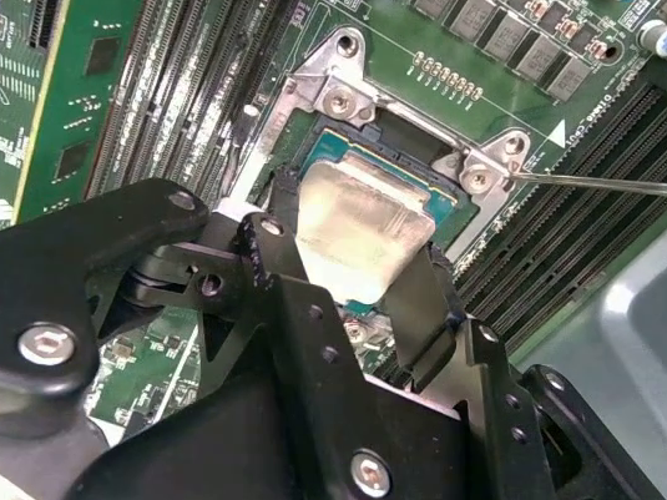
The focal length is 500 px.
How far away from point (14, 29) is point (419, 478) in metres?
0.144

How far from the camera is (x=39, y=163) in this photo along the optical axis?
0.379 ft

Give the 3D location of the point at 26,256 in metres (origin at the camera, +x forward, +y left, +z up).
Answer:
(0.069, 0.044, -0.001)

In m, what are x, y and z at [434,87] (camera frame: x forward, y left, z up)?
(0.136, -0.027, 0.044)

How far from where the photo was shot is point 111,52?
0.118 metres

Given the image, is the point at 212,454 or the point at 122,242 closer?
the point at 212,454

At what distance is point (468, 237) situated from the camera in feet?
0.530

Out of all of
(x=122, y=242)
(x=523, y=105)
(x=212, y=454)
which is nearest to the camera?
(x=212, y=454)

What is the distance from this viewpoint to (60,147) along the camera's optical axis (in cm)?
12.0

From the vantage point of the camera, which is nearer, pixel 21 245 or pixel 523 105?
pixel 21 245

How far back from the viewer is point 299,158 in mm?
144

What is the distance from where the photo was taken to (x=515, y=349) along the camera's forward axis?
189 millimetres

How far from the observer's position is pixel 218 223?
11.5 centimetres

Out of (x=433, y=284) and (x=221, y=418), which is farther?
(x=433, y=284)

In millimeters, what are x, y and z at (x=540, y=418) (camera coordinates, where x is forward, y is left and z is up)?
(107, -45, -37)

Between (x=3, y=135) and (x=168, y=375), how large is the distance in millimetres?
108

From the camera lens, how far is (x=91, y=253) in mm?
77

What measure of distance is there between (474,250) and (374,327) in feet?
0.146

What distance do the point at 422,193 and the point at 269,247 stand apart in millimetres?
58

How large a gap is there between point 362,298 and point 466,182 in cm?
4.9

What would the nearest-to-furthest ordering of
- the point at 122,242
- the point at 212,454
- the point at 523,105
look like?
the point at 212,454
the point at 122,242
the point at 523,105

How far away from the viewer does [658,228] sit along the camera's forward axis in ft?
0.527

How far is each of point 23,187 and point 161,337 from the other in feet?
0.289
